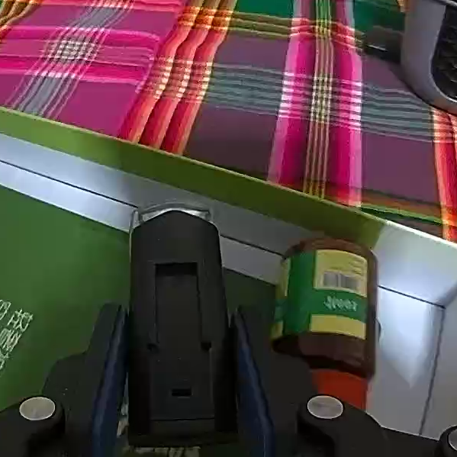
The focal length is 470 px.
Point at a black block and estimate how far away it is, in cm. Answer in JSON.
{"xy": [175, 329], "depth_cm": 11.3}
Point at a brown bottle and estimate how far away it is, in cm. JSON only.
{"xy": [326, 307], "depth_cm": 11.7}
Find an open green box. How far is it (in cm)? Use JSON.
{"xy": [444, 276], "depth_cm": 13.2}
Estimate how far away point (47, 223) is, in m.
0.18
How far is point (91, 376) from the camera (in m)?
0.09
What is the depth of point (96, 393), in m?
0.08
